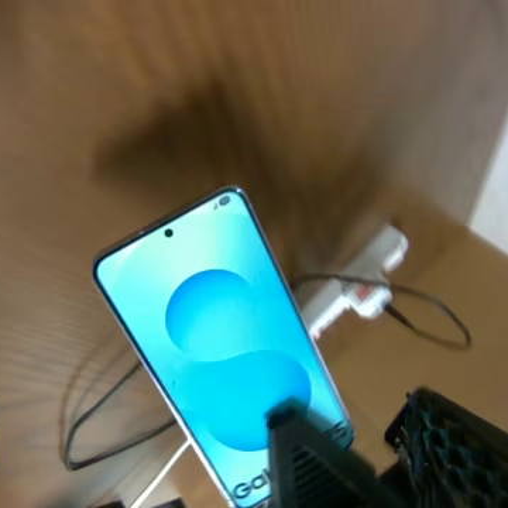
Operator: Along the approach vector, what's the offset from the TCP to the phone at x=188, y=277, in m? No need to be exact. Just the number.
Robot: 0.09
